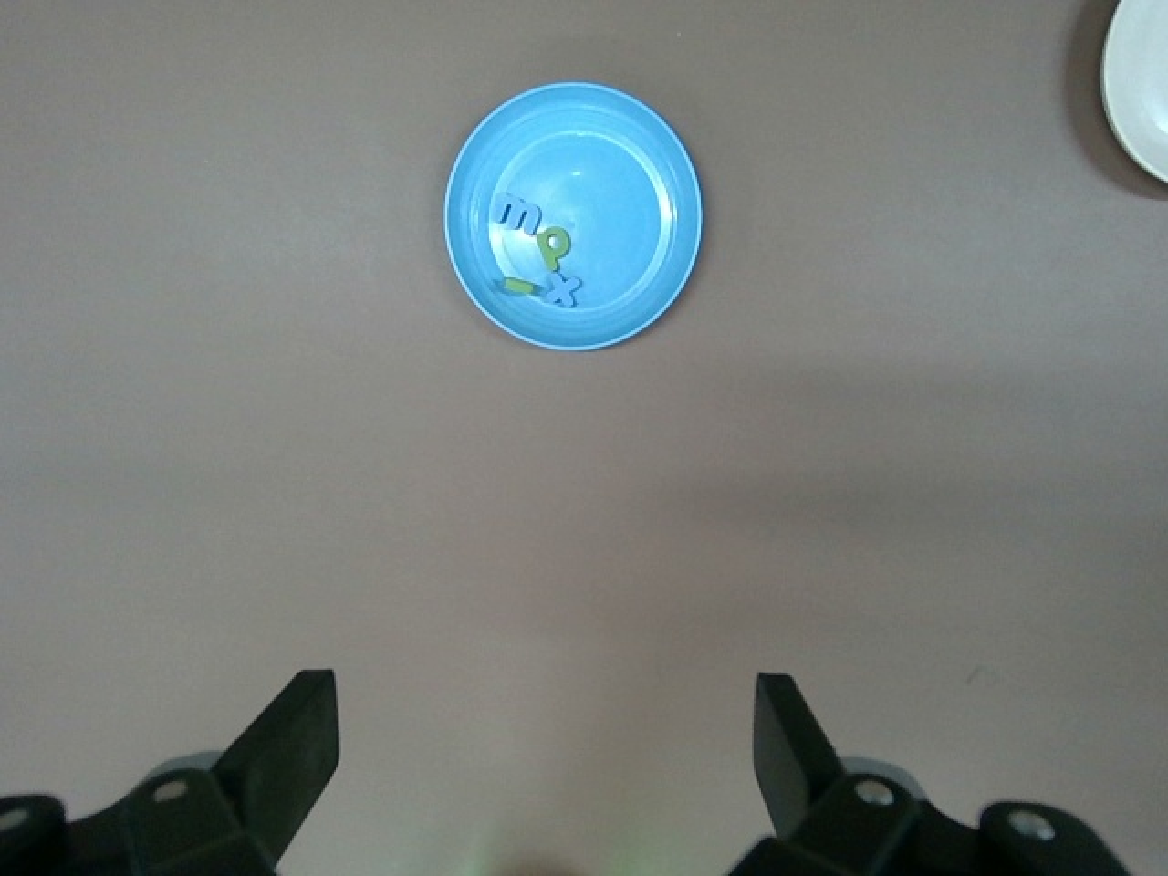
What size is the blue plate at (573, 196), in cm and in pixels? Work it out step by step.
True size ≈ 19.9 cm
Edges: (573, 83), (573, 349)
Size in the image = 349 − 83 = 266 px
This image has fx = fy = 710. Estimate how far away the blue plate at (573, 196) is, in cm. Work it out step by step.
Distance from the camera = focal length × true size / size in the image = 710 × 19.9 / 266 = 53.1 cm
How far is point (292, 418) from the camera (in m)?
0.607
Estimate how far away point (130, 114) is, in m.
0.561
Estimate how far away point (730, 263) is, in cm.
56.9
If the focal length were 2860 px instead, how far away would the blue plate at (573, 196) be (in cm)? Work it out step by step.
Distance from the camera = focal length × true size / size in the image = 2860 × 19.9 / 266 = 214.0 cm
